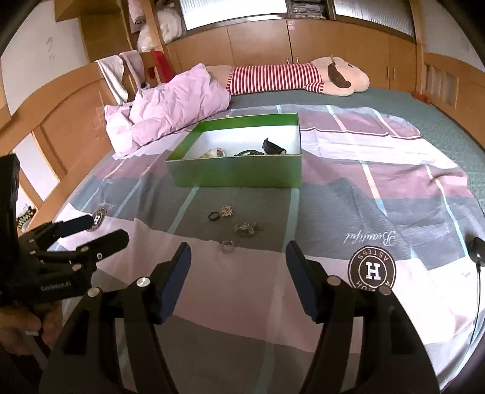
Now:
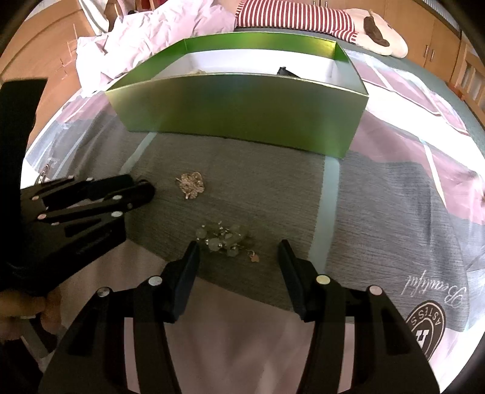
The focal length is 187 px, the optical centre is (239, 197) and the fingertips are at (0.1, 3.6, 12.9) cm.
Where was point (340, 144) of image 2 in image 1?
[296, 180]
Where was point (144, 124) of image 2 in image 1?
[188, 182]
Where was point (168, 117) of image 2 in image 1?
[206, 178]
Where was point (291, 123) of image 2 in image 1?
[270, 175]
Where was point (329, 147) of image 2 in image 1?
[292, 183]
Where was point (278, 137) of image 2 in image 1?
[266, 183]
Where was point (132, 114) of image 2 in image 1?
[182, 176]
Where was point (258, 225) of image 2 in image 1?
[261, 223]
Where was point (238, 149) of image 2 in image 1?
[247, 192]
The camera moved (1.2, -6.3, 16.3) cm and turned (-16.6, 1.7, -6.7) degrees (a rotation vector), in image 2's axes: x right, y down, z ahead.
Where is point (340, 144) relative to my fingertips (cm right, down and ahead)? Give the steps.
Same point in image 1: (296, 180)
Lens distortion: too large to triangulate
Depth ≈ 14.1 cm
Right of the camera ≈ 8.8 cm
Down from the camera ≈ -4.6 cm
Offset = (right, down, depth) - fingertips = (8.8, -4.6, 14.1) - (0.1, 3.6, 12.9) = (8.7, -8.2, 1.2) cm
If I closed now, would that point be between the fingertips? no
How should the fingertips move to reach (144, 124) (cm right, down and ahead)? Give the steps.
Same point in image 1: (188, 182)
Lens distortion: too large to triangulate
Depth ≈ 19.3 cm
Right of the camera ≈ -11.6 cm
Down from the camera ≈ -8.9 cm
Offset = (right, down, depth) - fingertips = (-11.6, -8.9, 19.3) - (0.1, 3.6, 12.9) = (-11.7, -12.5, 6.4) cm
If I closed now, would that point be between the fingertips? no
